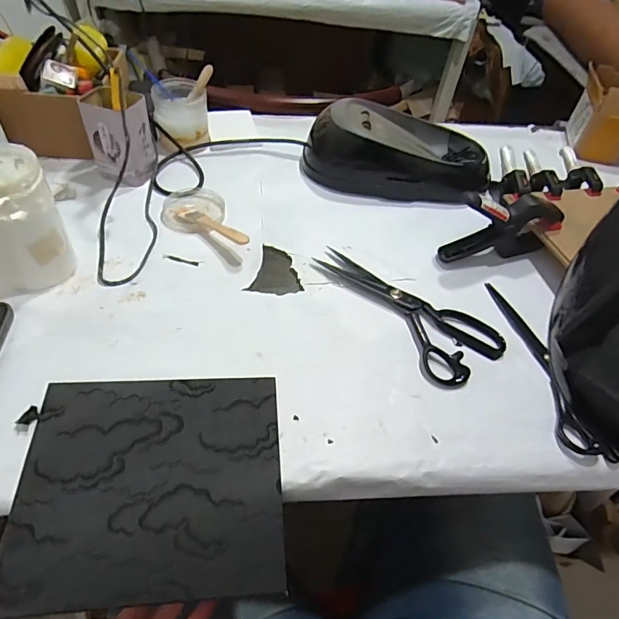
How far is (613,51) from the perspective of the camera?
3.325 feet

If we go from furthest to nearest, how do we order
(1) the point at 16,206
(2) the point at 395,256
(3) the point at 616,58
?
(3) the point at 616,58 → (2) the point at 395,256 → (1) the point at 16,206

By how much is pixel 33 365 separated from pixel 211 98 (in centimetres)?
60.0

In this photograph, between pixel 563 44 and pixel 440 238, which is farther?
pixel 563 44

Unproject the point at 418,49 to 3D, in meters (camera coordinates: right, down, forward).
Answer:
(0.485, -1.160, 1.969)

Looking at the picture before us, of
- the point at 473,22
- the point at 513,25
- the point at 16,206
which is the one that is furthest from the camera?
the point at 513,25

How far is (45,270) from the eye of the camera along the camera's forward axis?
1.637 feet

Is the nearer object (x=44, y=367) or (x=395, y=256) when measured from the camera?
(x=44, y=367)

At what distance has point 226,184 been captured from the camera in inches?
26.71

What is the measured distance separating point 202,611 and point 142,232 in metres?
0.439

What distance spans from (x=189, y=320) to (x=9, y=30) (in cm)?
65.1

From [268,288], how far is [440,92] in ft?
5.237

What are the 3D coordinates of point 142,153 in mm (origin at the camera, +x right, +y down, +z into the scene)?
(-242, -226, 640)

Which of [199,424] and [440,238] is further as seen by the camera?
[440,238]

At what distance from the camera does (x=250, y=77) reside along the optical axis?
6.852 feet

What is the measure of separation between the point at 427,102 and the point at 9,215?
73.01 inches

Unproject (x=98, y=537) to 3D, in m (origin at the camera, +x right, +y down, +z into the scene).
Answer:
(-0.170, 0.184, 0.357)

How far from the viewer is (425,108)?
74.55 inches

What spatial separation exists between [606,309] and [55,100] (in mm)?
739

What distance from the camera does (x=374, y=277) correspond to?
1.879 feet

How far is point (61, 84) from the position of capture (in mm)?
634

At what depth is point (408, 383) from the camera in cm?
48.4

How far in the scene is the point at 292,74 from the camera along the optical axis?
207.9 centimetres
